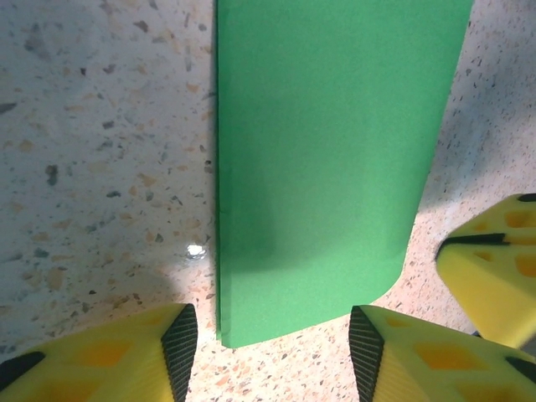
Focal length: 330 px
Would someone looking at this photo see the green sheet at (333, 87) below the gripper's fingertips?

No.

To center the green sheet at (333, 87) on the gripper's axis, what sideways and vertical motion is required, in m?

The alignment correction needed for the green sheet at (333, 87) in the gripper frame is 0.02 m to the right and 0.06 m up.

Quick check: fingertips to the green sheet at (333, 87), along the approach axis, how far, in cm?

The remaining forward travel before the fingers are even with the green sheet at (333, 87) is 4 cm.

